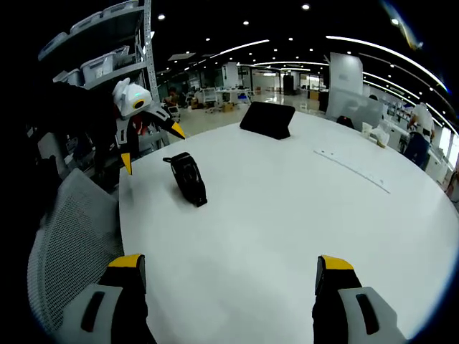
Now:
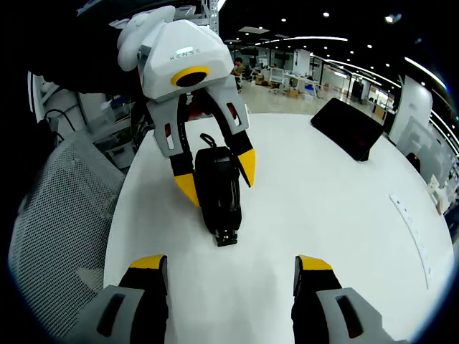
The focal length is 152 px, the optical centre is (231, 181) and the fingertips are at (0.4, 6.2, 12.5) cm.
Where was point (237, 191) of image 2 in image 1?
[197, 170]
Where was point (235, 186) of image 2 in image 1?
[196, 168]
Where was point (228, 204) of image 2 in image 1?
[194, 178]
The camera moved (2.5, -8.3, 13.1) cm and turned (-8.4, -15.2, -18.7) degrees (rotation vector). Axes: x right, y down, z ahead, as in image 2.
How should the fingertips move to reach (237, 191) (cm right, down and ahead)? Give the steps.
In image 1: (197, 170)
Lens distortion: small
With the camera's turn undone = (197, 170) rotated by (8.4, 15.2, 18.7) degrees = (246, 144)
Parallax in y = 144 - 191 = -47 px
Pixels from centre = 144 - 181 = -37 px
Depth = (focal length · move down - pixels from centre · move ahead) / parallax = (152 · (-8.3) - (-37) · 13.1) / (-47) = (-1261.6 - (-484.7)) / (-47) = -776.9 / (-47) = 16.5 cm
Right of the camera = (x - centre x) · depth / focal length = (237 - 231) · 16.5 / 152 = 0.7 cm
Down from the camera = (y - centre y) · depth / focal length = (191 - 181) · 16.5 / 152 = 1.1 cm
From the fingertips = (right, down, depth) - fingertips = (0.7, 1.1, 16.5) - (0.4, 6.2, 12.5) = (0.3, -5.1, 4.0) cm
Is that point where the fingertips would close? no
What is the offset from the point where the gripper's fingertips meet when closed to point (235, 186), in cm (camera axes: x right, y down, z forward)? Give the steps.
In image 1: (196, 168)
Lens distortion: small
With the camera's turn undone = (196, 168) rotated by (8.4, 15.2, 18.7) degrees = (246, 142)
Parallax in y = 142 - 186 = -44 px
Pixels from centre = 142 - 181 = -39 px
Depth = (focal length · move down - pixels from centre · move ahead) / parallax = (152 · (-8.3) - (-39) · 13.1) / (-44) = (-1261.6 - (-510.9)) / (-44) = -750.7 / (-44) = 17.1 cm
Right of the camera = (x - centre x) · depth / focal length = (235 - 231) · 17.1 / 152 = 0.5 cm
Down from the camera = (y - centre y) · depth / focal length = (186 - 181) · 17.1 / 152 = 0.6 cm
From the fingertips = (right, down, depth) - fingertips = (0.5, 0.6, 17.1) - (0.4, 6.2, 12.5) = (0.1, -5.6, 4.6) cm
Is that point where the fingertips would close? no
